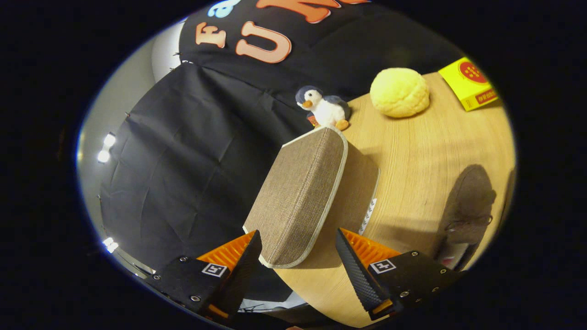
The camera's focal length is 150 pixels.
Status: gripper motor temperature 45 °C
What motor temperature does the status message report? 45 °C
Is the spot at (x=323, y=241) nearer to the camera than the brown fabric storage box near (x=355, y=181), or the other way round? the spot at (x=323, y=241)
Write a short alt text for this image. A robot gripper faces a tabletop holding several objects in front of a black cloth backdrop.
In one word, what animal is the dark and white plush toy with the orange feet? Penguin
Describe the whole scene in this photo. A fisheye view shows a gripper with black and orange fingers reaching toward items on a light wooden table. A brown woven container with pale trim is in the middle, and a soft toy, a round yellow object and a yellow package sit farther back. Black fabric with colorful letters hangs behind them.
